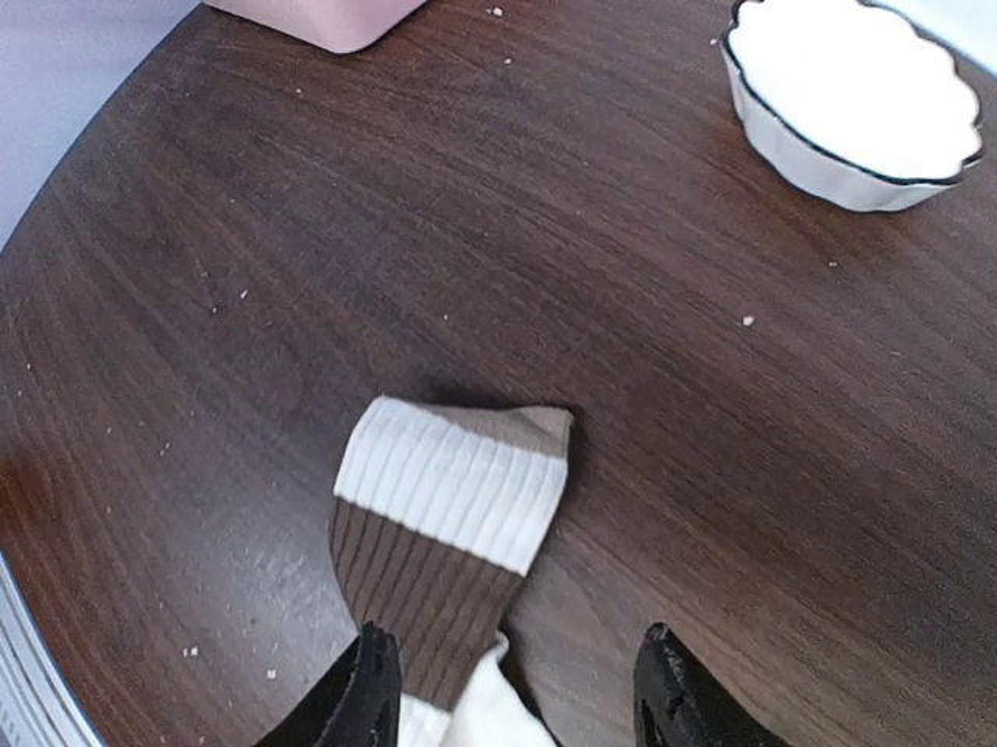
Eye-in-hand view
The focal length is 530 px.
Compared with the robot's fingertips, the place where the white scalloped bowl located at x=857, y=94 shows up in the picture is higher.
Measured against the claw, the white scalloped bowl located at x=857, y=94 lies right.
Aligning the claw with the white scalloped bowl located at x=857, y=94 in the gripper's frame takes 0.171 m to the right and 0.133 m up.
